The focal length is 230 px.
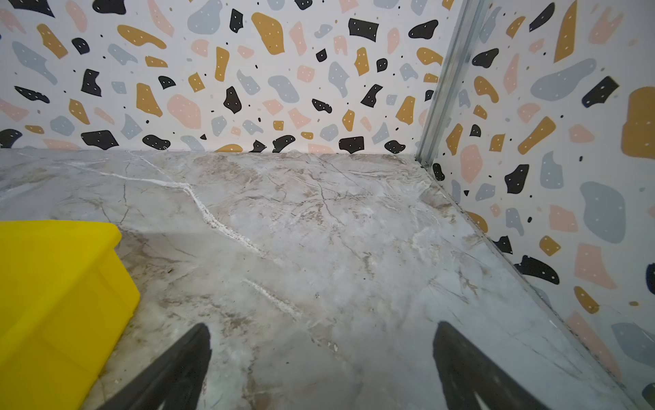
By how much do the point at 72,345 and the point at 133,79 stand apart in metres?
0.418

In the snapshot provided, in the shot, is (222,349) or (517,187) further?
(517,187)

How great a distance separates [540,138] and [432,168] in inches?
8.70

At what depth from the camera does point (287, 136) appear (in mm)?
480

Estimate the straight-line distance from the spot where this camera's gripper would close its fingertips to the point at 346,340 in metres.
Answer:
0.116

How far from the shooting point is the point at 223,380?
0.167 metres

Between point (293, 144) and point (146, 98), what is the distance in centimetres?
27.4

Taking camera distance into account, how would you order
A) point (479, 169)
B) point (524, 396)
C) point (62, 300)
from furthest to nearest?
point (479, 169)
point (62, 300)
point (524, 396)

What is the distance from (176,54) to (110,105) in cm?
15.7

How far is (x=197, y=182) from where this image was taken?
35.6 centimetres

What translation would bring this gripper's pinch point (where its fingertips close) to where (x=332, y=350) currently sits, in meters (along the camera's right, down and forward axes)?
(0.009, 0.061, 0.092)

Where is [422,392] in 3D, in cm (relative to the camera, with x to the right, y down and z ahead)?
(7.4, 13.0, 16.9)

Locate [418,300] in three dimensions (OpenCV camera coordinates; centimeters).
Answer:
(9.4, 9.0, 22.6)

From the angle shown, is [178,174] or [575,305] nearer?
[575,305]

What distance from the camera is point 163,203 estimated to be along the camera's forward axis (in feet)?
1.026

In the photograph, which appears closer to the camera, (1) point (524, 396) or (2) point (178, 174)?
(1) point (524, 396)

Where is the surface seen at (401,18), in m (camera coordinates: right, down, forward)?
(0.134, -0.294, 0.391)

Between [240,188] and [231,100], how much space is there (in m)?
0.183

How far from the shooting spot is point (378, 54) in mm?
417

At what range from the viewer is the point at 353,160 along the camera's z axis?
17.79 inches

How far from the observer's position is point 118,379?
164 millimetres

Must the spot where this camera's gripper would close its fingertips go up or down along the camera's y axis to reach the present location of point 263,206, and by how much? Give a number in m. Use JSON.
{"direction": "up", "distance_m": 0.046}

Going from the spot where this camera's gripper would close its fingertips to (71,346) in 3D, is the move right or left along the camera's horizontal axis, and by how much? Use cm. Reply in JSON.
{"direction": "left", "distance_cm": 15.2}

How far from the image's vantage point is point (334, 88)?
0.440 metres

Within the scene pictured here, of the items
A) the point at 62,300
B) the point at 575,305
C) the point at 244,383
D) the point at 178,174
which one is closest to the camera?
the point at 62,300

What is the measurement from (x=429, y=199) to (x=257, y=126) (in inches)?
13.59

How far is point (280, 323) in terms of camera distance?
20.0 cm
